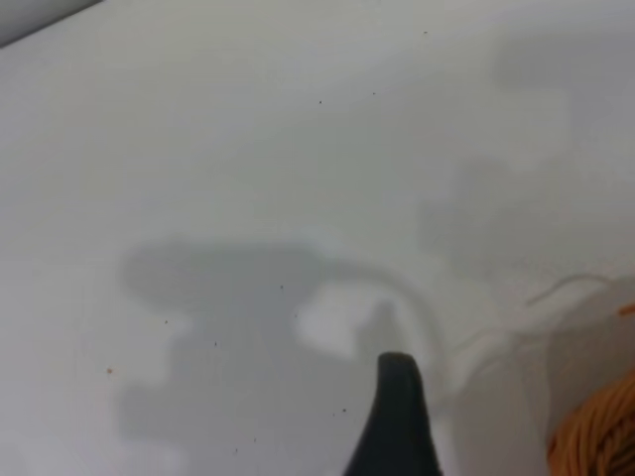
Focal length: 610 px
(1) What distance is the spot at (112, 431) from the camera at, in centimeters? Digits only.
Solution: 30.3
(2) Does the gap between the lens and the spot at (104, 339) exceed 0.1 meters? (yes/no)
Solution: yes
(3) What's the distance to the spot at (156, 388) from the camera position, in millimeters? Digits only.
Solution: 309
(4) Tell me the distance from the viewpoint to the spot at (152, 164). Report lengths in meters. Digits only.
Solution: 0.326
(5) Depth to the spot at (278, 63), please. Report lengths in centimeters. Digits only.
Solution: 34.2
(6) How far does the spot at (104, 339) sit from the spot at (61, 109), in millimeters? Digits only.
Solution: 125
